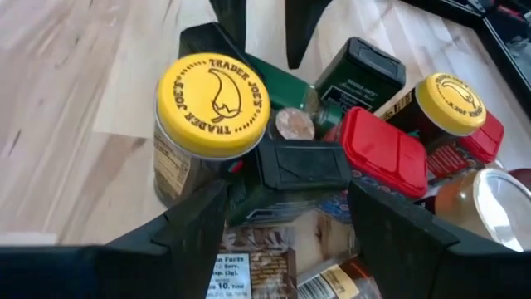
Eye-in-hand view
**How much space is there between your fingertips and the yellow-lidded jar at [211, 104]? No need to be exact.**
approx 0.05 metres

